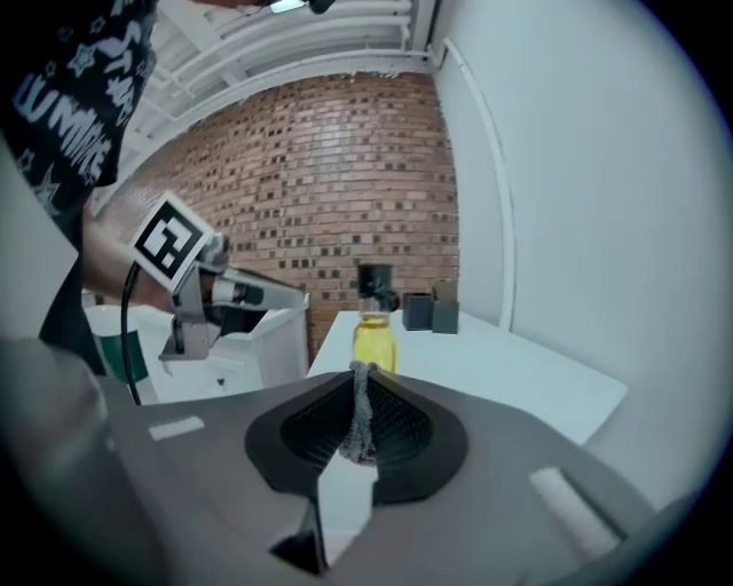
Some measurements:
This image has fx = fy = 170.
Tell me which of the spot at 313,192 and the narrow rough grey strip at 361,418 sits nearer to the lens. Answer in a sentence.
Between the narrow rough grey strip at 361,418 and the spot at 313,192, the nearer to the camera turns out to be the narrow rough grey strip at 361,418.
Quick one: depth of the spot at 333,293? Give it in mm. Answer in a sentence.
Relative to the camera, the spot at 333,293 sits at a depth of 896 mm.
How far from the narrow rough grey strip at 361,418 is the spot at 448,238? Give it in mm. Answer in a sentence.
The 3D distance between the spot at 448,238 and the narrow rough grey strip at 361,418 comes to 928 mm.
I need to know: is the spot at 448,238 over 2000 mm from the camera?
No.
